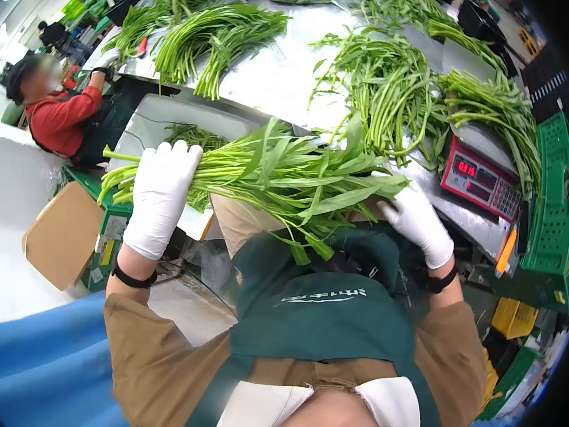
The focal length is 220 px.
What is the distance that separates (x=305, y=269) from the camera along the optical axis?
1.492ft

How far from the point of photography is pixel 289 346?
0.742 feet

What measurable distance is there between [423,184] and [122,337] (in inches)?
24.45

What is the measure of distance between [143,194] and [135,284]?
0.14 metres

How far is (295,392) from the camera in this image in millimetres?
145

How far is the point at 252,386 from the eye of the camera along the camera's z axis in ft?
0.51

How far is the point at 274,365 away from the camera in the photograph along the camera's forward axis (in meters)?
0.20

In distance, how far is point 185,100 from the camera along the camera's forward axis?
2.511 ft

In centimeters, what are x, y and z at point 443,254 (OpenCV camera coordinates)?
(26.2, 6.7, 28.4)

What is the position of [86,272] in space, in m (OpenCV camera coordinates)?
(-0.774, 0.245, 0.576)

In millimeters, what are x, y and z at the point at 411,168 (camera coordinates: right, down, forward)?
(288, -97, 423)

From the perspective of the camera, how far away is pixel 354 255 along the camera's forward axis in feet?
1.62

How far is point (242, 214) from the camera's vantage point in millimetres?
516

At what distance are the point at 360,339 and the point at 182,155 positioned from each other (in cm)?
33.1

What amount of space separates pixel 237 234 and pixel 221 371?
0.37 metres

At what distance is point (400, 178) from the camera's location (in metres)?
0.33
